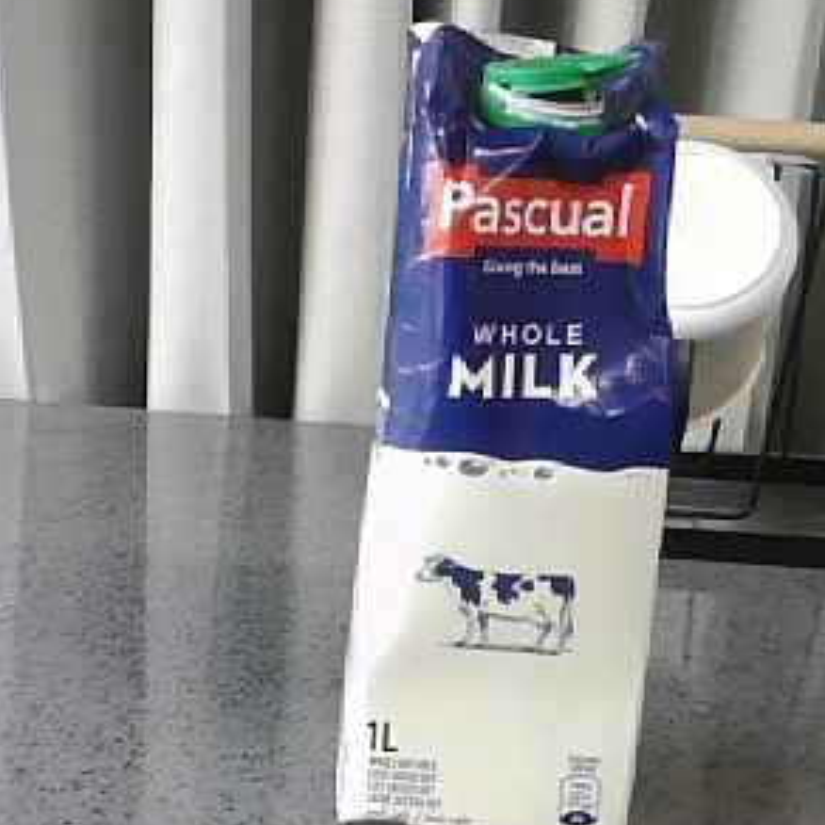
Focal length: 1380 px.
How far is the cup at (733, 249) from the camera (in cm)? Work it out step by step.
Real size ≈ 9.9 cm
Edge pixels: (733, 153), (733, 402)
Apparent size = 402 - 153 = 249 px
Depth = focal length * real size / apparent size = 1380 * 9.9 / 249 = 54.9 cm
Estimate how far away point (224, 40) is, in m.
0.71
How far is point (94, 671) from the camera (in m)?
0.46
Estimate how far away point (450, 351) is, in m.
0.31
